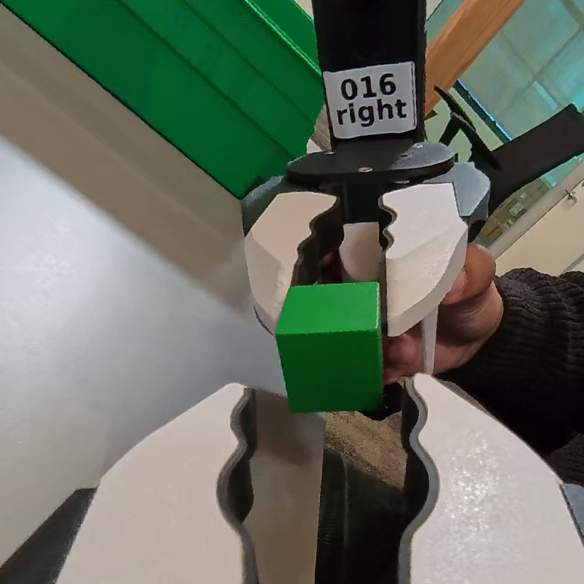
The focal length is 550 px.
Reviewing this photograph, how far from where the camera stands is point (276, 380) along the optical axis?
0.967 feet

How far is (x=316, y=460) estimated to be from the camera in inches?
10.30

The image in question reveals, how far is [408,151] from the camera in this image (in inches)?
10.24

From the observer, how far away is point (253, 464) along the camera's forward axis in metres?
0.233

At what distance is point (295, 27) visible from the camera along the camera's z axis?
0.571 m

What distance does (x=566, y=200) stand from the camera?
12.150 ft

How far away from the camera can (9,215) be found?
258 mm

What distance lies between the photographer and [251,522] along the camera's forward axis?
206mm
